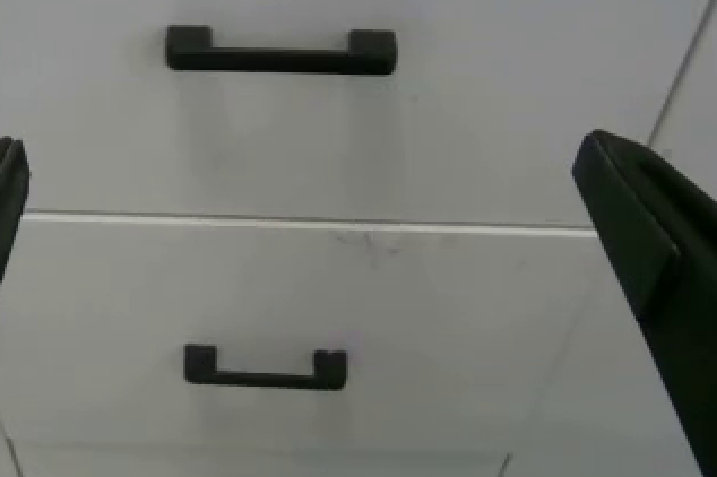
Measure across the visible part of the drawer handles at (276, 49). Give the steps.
True span ≈ 9.6 cm
Endpoints: (163, 47), (396, 53)
Span in the image = √((396 − 163)² + (53 − 47)²) = 233 px
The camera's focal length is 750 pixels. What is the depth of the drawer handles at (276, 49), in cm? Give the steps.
Depth = focal length × true span / span in the image = 750 × 9.6 / 233 = 30.9 cm
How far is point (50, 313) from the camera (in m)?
0.432
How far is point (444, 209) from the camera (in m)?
0.384
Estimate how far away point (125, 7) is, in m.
0.317
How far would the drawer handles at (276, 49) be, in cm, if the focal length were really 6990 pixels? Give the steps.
Depth = focal length × true span / span in the image = 6990 × 9.6 / 233 = 288.0 cm
